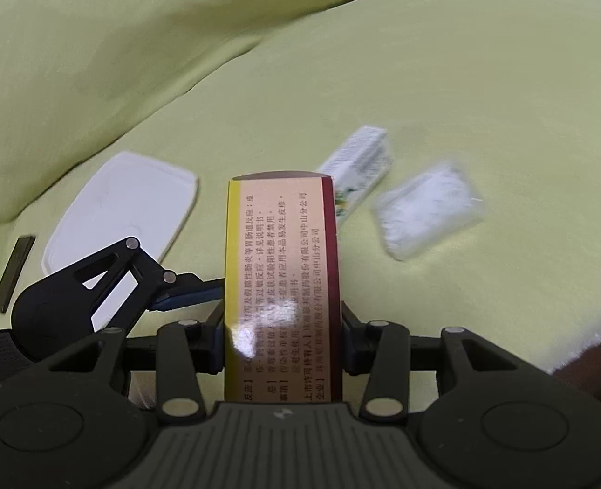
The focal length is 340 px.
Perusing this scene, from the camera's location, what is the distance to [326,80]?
0.435 meters

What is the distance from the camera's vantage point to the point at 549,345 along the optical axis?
0.695 feet

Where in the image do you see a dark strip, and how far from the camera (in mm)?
[15,274], 503 mm

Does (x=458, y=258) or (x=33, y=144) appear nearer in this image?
(x=458, y=258)

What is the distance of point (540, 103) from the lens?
0.957 ft

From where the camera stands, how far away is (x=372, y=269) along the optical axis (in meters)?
0.288

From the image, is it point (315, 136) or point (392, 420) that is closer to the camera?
point (392, 420)

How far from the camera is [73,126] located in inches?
20.80

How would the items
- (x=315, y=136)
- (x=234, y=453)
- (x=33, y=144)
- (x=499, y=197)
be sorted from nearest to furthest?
(x=234, y=453), (x=499, y=197), (x=315, y=136), (x=33, y=144)

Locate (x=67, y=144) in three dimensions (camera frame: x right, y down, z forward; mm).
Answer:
(-452, -190, 548)

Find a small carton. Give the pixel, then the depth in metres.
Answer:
[359, 167], 0.311 metres

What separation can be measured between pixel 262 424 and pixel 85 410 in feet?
0.105

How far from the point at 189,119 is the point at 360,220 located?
323 mm

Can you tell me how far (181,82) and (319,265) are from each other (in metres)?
0.568

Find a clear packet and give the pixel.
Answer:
(427, 213)

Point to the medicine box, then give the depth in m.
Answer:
(283, 279), 0.113 m

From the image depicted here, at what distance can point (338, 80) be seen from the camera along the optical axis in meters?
0.428

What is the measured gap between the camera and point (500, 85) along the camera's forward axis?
0.324 meters

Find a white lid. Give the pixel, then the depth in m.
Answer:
(127, 210), 0.425 m

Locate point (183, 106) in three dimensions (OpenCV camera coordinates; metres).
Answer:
(-0.190, -0.224, 0.515)

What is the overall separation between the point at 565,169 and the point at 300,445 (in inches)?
13.40

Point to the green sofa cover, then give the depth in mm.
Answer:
[429,64], 384 mm

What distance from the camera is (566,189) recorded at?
248 millimetres
